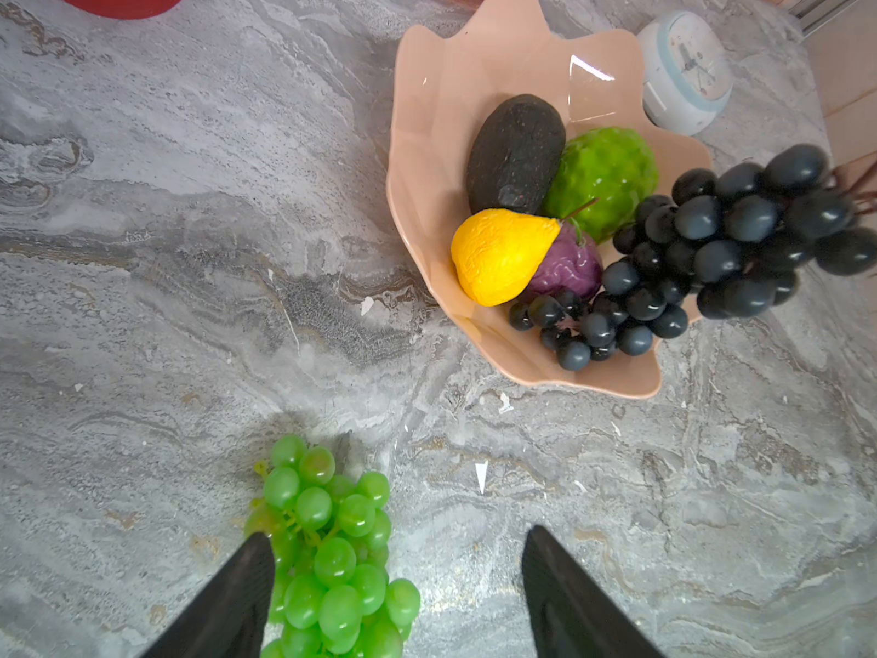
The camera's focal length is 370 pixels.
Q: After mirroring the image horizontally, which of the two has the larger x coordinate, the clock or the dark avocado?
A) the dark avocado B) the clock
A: A) the dark avocado
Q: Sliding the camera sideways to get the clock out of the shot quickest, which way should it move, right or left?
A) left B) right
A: A) left
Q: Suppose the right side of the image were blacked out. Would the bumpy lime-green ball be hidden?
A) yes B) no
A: A) yes
